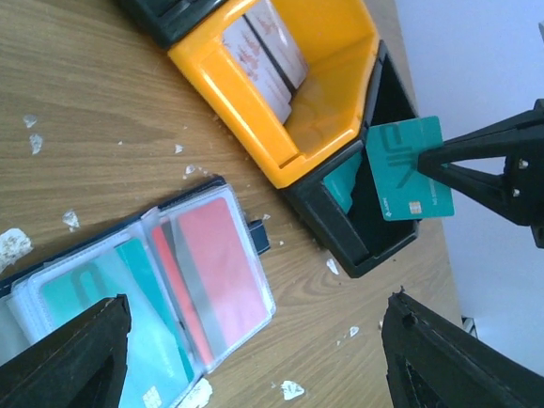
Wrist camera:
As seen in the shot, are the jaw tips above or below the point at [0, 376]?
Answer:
above
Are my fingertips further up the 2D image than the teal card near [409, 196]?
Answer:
no
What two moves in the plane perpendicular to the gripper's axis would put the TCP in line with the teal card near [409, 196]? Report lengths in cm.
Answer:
right by 12.2 centimetres, down by 5.9 centimetres
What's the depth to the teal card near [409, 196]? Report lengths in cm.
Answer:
~28.7 centimetres
